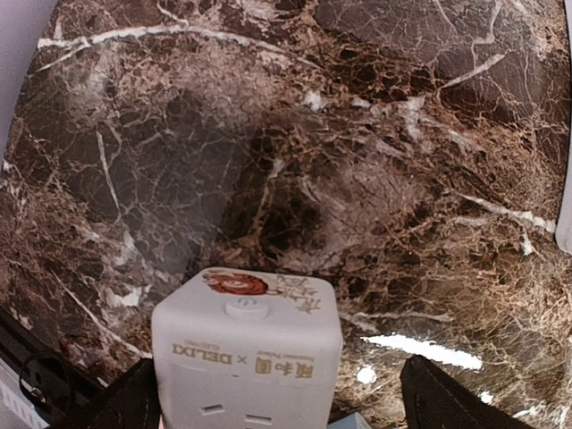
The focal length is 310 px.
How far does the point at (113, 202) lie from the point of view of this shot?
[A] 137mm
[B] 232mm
A

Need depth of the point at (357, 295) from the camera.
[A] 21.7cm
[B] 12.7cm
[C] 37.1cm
B

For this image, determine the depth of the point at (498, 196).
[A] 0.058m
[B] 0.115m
B

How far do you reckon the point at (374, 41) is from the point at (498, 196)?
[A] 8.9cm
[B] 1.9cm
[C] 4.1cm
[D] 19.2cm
A

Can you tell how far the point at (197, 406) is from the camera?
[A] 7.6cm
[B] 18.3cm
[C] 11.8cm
A

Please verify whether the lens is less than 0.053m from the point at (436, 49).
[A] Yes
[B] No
B

